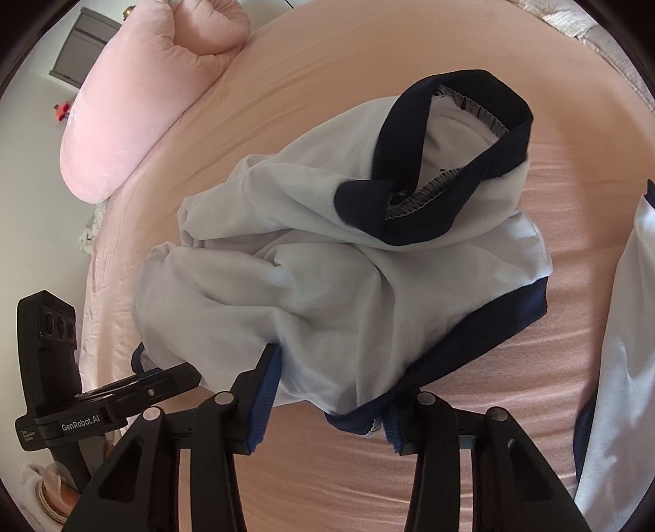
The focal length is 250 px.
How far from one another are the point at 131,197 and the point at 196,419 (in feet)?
2.225

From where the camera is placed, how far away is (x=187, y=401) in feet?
0.598

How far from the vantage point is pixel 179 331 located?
0.448 ft

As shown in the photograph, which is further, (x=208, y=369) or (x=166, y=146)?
(x=166, y=146)

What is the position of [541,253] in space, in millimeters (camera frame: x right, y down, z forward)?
(94, -13, 82)

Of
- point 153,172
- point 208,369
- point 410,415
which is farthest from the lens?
point 153,172

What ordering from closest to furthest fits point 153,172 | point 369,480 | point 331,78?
point 369,480 → point 331,78 → point 153,172

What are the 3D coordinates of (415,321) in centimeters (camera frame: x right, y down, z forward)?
(3.3, 1.4, 9.2)

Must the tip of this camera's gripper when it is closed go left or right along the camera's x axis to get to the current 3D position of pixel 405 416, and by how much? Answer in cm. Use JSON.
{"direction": "right", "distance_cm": 2.3}

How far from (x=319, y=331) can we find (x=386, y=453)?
0.234 ft

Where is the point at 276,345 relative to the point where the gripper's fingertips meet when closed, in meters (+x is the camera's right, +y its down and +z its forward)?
(-0.025, -0.009, -0.020)

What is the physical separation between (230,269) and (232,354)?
0.044m

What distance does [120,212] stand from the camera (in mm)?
512

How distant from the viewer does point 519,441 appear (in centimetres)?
4.6

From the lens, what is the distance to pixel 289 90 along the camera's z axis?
8.59 inches

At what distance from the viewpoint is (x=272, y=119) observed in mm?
214

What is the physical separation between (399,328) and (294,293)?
0.048m

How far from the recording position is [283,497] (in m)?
0.121

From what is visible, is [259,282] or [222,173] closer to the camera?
[259,282]

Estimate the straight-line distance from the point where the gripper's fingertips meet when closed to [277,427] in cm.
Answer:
6.2

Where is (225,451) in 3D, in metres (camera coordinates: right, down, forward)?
(-0.027, 0.043, 0.051)

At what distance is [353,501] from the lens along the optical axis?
102 mm

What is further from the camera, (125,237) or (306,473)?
(125,237)

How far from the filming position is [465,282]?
0.090 meters

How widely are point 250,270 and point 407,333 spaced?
7.8 cm

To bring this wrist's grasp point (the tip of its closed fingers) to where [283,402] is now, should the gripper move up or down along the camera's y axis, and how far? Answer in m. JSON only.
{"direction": "down", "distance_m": 0.026}

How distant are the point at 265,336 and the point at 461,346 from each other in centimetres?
8.6
